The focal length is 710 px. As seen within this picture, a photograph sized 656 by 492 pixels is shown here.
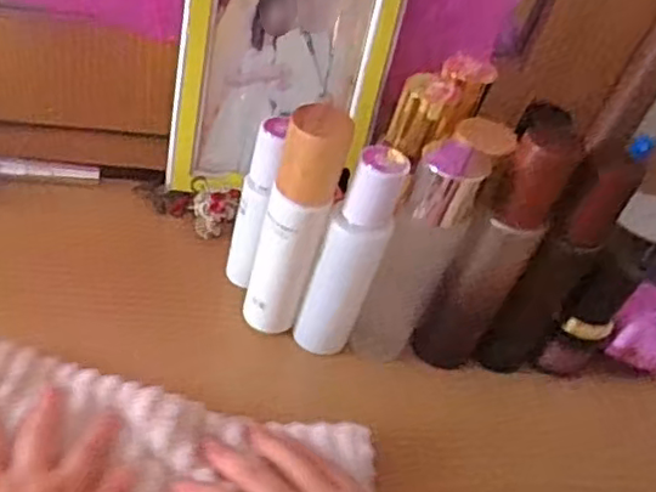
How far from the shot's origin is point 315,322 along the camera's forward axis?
1.754 ft

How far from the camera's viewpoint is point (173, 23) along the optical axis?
0.587 m

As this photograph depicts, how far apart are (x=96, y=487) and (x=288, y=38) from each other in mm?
394

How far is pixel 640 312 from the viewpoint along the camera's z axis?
1.937 feet

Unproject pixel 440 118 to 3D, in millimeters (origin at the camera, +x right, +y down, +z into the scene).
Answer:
(65, -77, 493)

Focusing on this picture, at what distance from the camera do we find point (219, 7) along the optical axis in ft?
1.923

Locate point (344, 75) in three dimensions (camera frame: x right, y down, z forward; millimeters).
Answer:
(6, -136, 626)

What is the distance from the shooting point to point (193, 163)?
62.3 cm

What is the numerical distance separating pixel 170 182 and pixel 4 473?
1.037 ft

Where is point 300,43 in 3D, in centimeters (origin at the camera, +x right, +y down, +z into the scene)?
(-2.9, -16.2, 61.4)

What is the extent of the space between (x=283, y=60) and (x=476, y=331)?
26.8 cm

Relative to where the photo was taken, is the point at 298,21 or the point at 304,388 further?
the point at 304,388

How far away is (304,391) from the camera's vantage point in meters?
0.682

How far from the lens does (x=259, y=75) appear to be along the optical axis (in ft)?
2.024

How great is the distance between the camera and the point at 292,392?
67.8 cm

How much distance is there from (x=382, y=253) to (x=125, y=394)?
199mm

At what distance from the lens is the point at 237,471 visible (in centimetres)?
42.0

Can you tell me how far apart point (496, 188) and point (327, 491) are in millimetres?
215

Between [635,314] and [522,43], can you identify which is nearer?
[635,314]

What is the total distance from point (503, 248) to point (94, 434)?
29.6 cm
